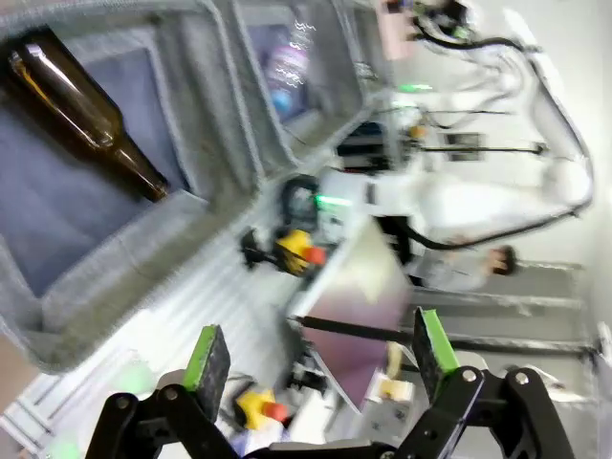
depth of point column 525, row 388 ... 3.3 in
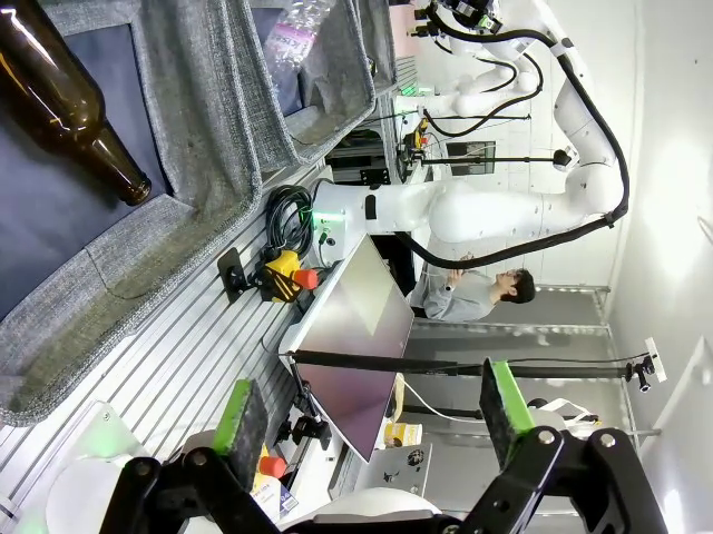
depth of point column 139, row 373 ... 18.4 in
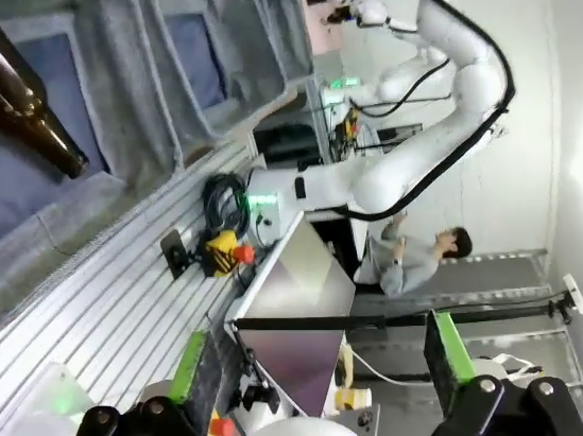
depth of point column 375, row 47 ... 121.8 in
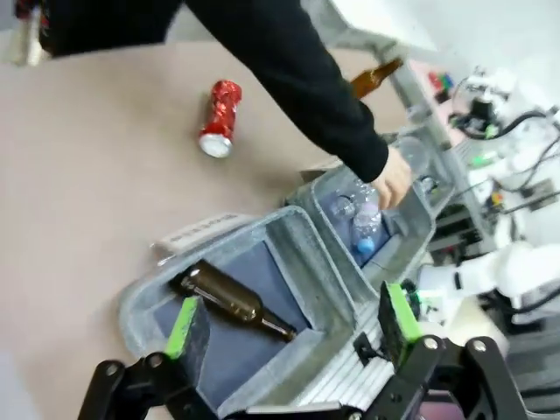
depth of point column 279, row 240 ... 19.5 in
